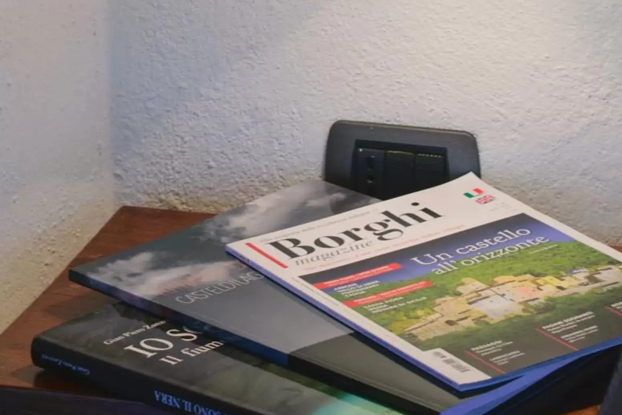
A string stretched from the magazine cover at (473, 281) to the book spine at (281, 357) would measure 0.15 m.
The longest measurement of the light switch plate is around 0.12 m.
From the viewpoint of this photo, the light switch plate is 1.57 m away.
